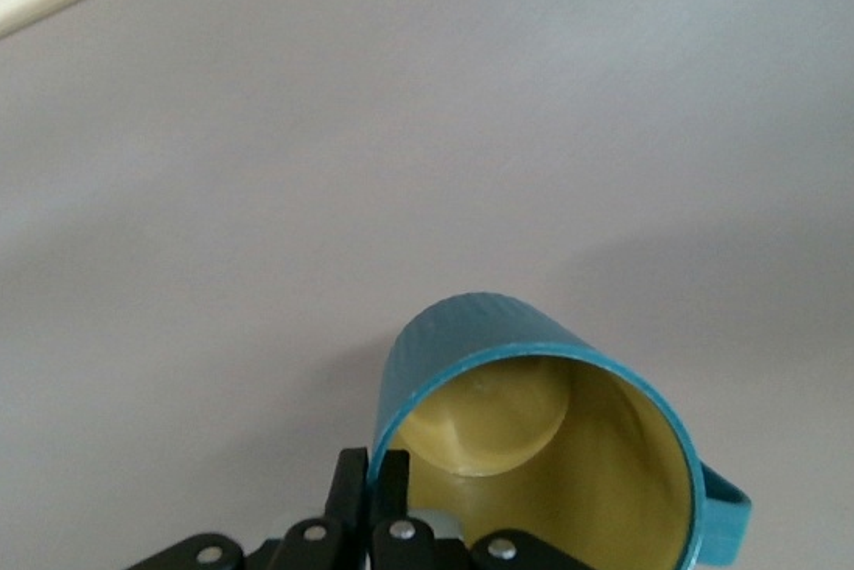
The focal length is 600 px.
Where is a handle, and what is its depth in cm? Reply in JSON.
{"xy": [728, 505], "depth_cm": 16.1}
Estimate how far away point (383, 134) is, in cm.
35.8
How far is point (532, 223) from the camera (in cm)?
35.7
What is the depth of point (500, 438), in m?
0.226
